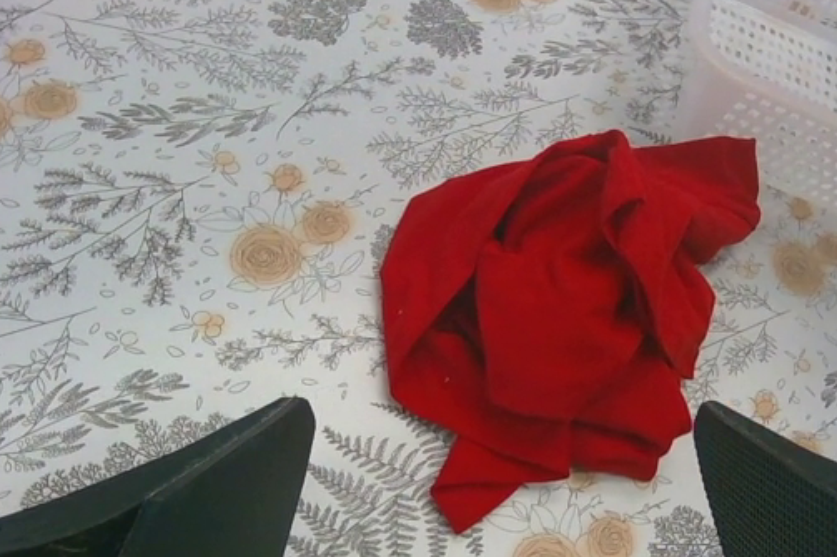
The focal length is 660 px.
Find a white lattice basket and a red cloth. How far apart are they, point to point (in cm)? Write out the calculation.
White lattice basket: at (826, 32), depth ≈ 59.5 cm
Red cloth: at (548, 301), depth ≈ 32.7 cm
Offset in the image plane ≈ 38.0 cm
Depth offset = 59.5 - 32.7 = 26.8 cm
Straight-line distance = √(offset in the image plane² + depth offset²) = √(38.0² + 26.8²) = 46.5 cm
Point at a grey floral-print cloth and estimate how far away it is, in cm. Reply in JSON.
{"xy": [223, 107], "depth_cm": 40.9}
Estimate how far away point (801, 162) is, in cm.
44.7
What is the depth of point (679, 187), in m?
0.420
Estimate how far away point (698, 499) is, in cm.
38.5
